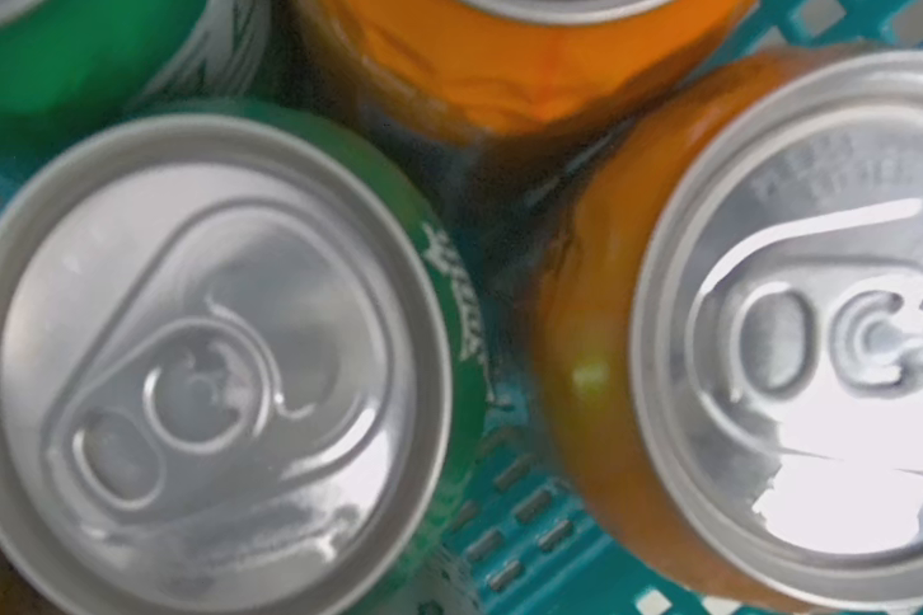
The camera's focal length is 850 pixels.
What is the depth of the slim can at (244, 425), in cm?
8.1
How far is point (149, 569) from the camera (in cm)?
8.8
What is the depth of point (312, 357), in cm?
8.4
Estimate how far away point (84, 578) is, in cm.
8.9
